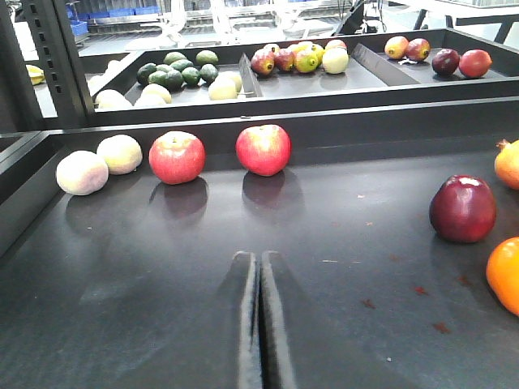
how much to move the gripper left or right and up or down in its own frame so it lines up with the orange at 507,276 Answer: right: 25.5 cm, down: 16.5 cm
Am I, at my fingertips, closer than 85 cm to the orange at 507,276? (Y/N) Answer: Y
